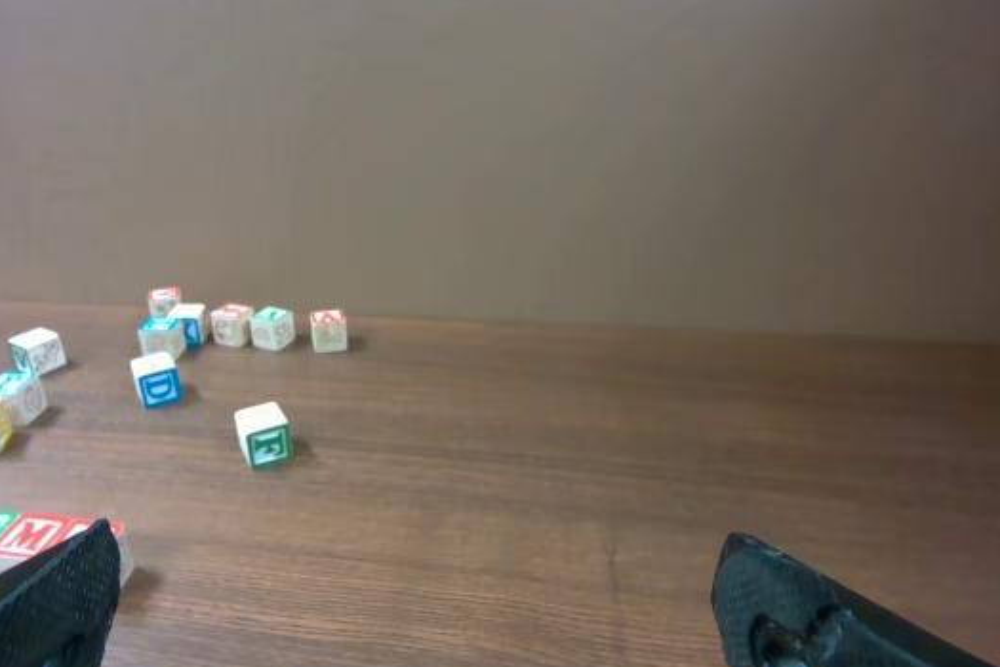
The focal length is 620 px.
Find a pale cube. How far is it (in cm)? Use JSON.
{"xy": [263, 433], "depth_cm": 40.8}
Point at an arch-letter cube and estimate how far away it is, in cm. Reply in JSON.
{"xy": [153, 368], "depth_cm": 48.0}
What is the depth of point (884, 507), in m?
0.38
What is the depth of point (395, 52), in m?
0.54
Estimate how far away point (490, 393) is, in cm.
50.4
